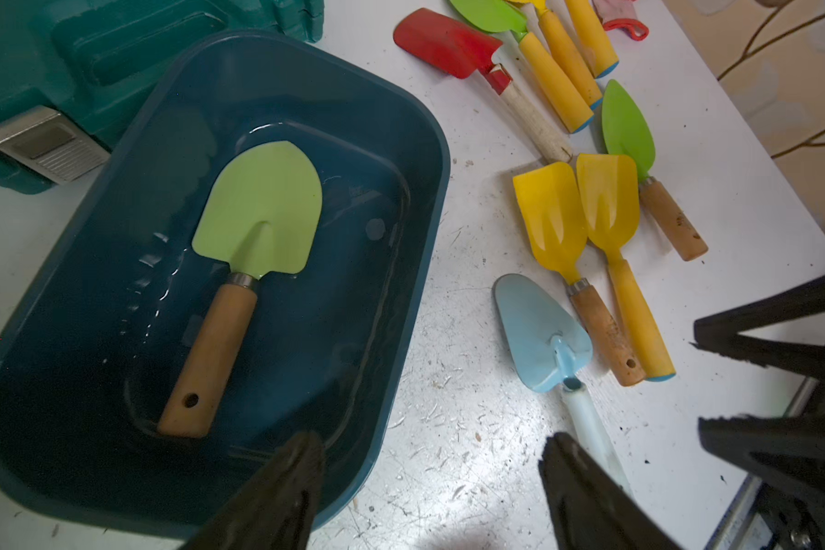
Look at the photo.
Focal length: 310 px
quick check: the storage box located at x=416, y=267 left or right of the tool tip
left
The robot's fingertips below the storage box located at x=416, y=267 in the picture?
yes
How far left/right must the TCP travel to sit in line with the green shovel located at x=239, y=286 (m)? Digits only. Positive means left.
0.120
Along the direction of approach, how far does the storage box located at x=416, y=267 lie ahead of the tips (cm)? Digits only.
10.3
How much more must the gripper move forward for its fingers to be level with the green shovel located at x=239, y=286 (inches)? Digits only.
4.1
